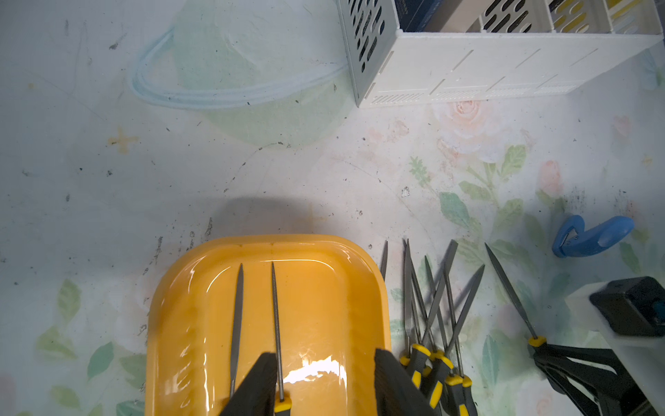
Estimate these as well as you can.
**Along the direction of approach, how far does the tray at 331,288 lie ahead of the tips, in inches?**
Approx. 4.8 in.

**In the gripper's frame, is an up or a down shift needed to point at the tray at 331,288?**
In the gripper frame, the vertical direction toward the tray at 331,288 is down.

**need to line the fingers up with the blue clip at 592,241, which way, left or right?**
Right for the blue clip at 592,241.

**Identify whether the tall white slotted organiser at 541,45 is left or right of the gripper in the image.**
It's right for the tall white slotted organiser at 541,45.

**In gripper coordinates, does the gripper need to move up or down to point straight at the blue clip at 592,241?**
In the gripper's own frame, pointing straight at the blue clip at 592,241 requires the gripper to move down.

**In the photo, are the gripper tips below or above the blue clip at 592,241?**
In the photo, the gripper tips are below the blue clip at 592,241.

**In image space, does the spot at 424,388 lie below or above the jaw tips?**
In the picture, the spot at 424,388 is below the jaw tips.

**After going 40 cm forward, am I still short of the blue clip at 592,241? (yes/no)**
No.

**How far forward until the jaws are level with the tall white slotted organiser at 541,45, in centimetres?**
Estimated 20.8 cm.

